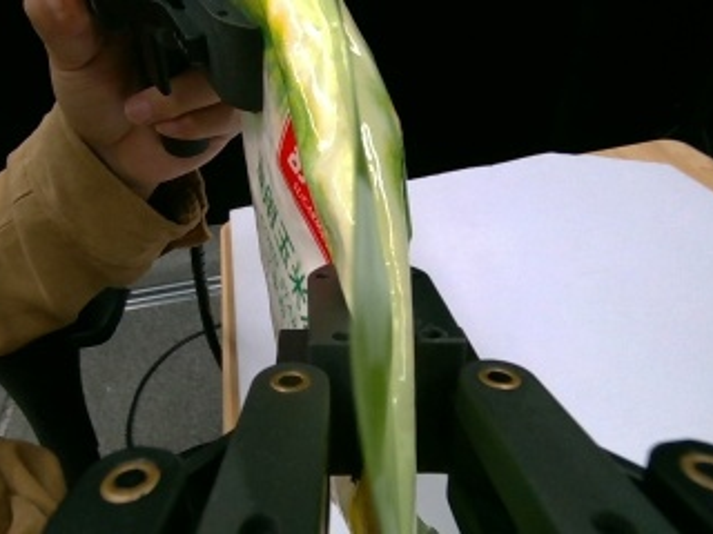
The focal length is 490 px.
**What's the depth of pixel (627, 310) in this frame? Use centimetres.**
41.1 centimeters

**Tell me if pixel (116, 90) is farther away than pixel (154, 397).**
No

**Is pixel (531, 294) out past 29 centimeters from the camera?**
Yes

